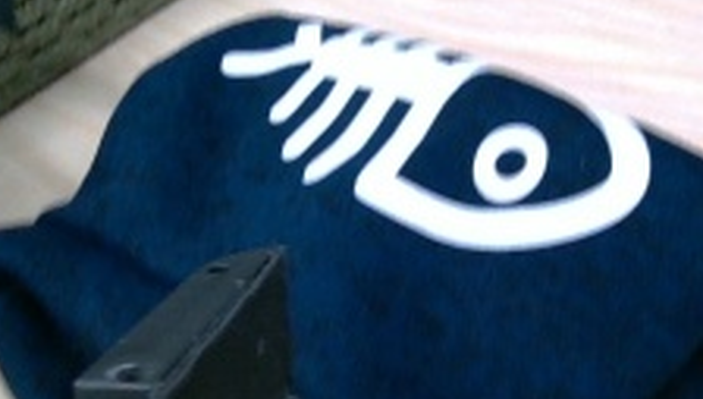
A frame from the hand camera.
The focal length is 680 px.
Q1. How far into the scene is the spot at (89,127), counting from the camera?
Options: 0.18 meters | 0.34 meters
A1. 0.34 meters

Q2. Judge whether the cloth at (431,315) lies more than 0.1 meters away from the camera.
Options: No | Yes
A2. Yes

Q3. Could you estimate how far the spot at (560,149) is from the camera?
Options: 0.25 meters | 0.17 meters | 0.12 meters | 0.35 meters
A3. 0.17 meters

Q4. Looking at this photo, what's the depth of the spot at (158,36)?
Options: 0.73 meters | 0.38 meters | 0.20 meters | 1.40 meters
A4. 0.38 meters

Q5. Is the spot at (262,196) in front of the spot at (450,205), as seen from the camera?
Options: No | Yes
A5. No

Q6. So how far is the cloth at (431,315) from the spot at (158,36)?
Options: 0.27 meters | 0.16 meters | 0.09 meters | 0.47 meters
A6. 0.27 meters

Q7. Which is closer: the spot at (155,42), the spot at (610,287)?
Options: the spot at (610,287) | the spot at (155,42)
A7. the spot at (610,287)

